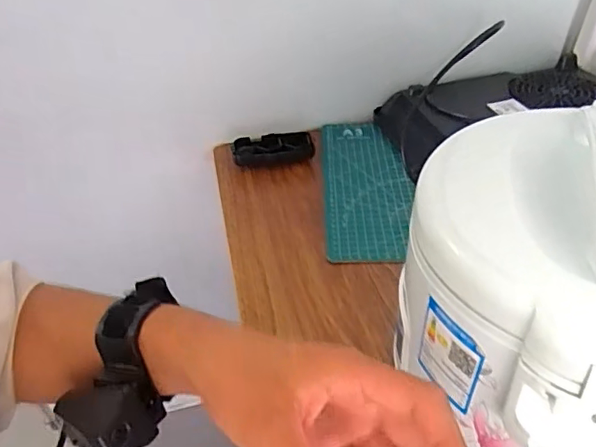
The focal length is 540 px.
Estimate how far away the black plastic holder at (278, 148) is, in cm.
73.0
